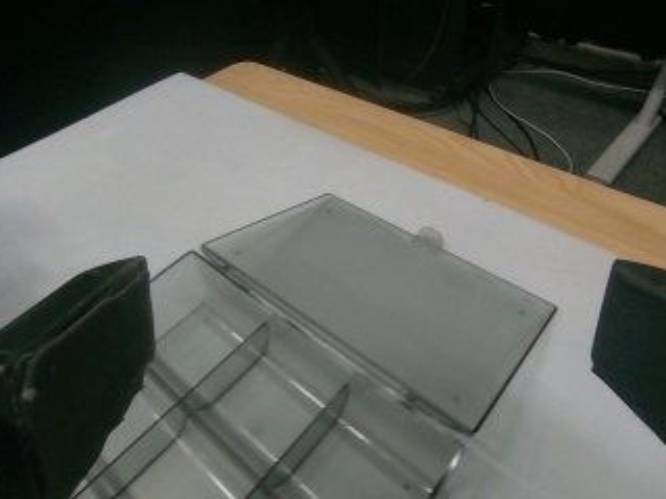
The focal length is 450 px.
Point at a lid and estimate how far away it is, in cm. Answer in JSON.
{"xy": [438, 325], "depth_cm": 27.2}
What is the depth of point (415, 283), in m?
0.295
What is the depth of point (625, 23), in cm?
170.5
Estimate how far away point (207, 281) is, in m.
0.282
